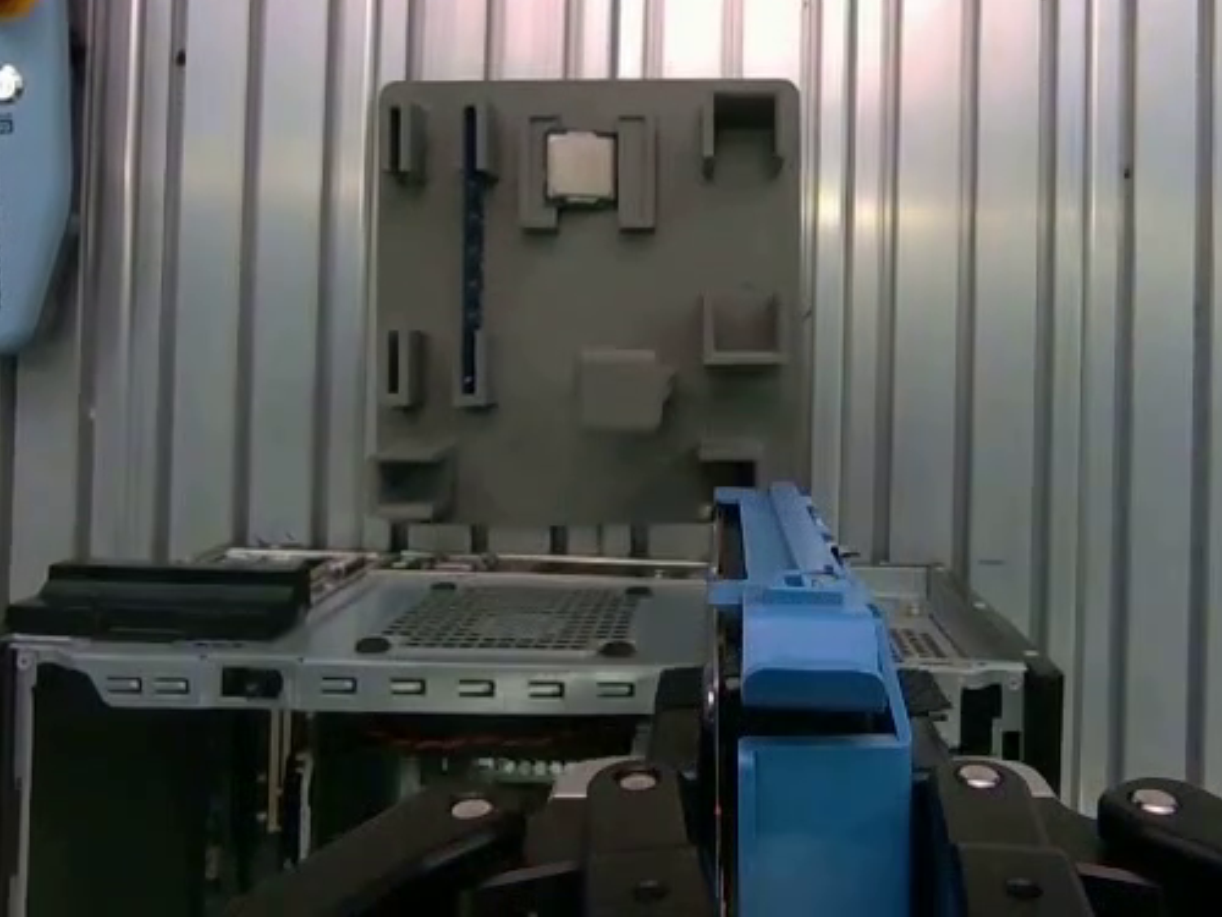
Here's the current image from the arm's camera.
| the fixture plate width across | 0.215 m. |
